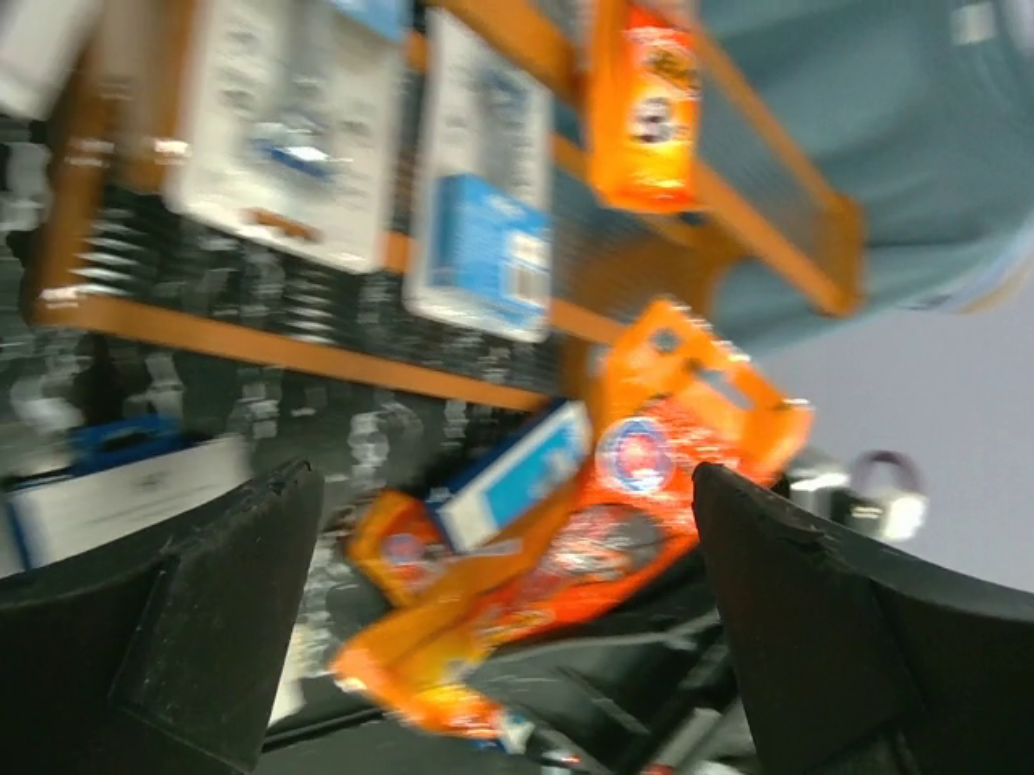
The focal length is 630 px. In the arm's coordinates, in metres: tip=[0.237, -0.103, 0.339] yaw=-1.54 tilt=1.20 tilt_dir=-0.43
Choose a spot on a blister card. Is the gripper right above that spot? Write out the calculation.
Blister card: at (479, 273)
Going straight down, the gripper lands at: (105, 467)
Error right in the picture ≈ 0.133 m
Error up in the picture ≈ 0.112 m
Picture right, in the arm's axes = (cos(yaw), sin(yaw)) = (cos(-1.54), sin(-1.54)) = (0.031, -1.000)
Picture up, in the arm's axes = (-sin(yaw), cos(yaw)) = (1.000, 0.031)
Move = error right × picture right + error up × picture up = 0.133 × (0.031, -1.000) + 0.112 × (1.000, 0.031) = (0.116, -0.130) m
Target = tip + move = (0.237, -0.103) + (0.116, -0.130) = (0.353, -0.233) m
Distance to move = √(0.116² + (-0.130)²) = 0.174 m
Lined up (within 0.02 m)? 0.174 ≥ 0.02, so no
